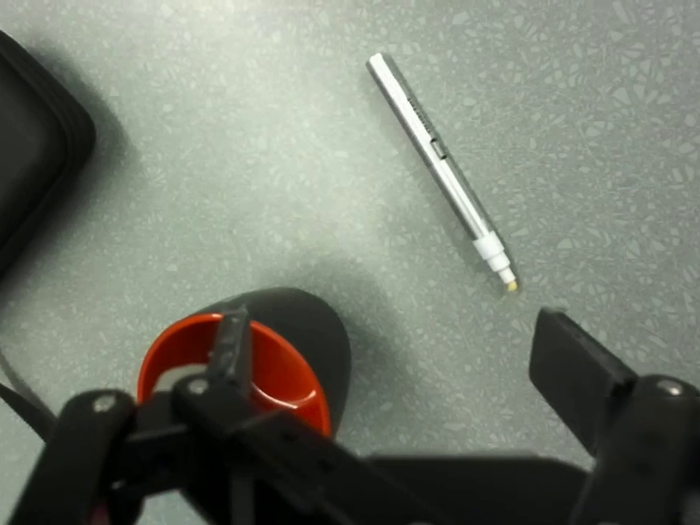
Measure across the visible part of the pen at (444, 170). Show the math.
Real span: about 13.3 cm
Edges: (375, 55), (516, 290)
Apparent span = sqrt((516 - 375)^2 + (290 - 55)^2) = 274 px
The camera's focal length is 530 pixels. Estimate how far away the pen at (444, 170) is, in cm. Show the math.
Depth = focal length * real span / apparent span = 530 * 13.3 / 274 = 25.7 cm
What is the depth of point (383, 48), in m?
0.260
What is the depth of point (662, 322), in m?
0.245
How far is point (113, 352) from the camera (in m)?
0.349
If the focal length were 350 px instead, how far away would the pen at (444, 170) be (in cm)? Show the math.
Depth = focal length * real span / apparent span = 350 * 13.3 / 274 = 17.0 cm
